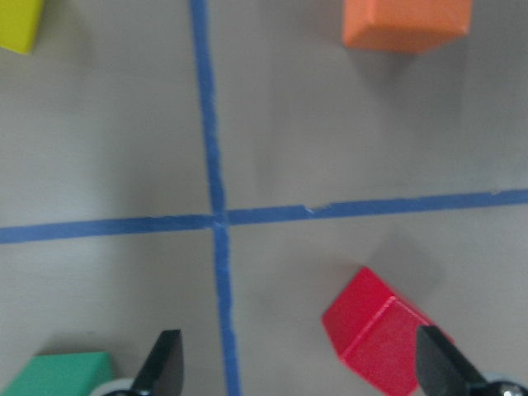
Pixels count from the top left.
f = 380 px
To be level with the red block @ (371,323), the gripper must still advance 5 cm.
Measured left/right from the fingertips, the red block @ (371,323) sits 4 cm to the right.
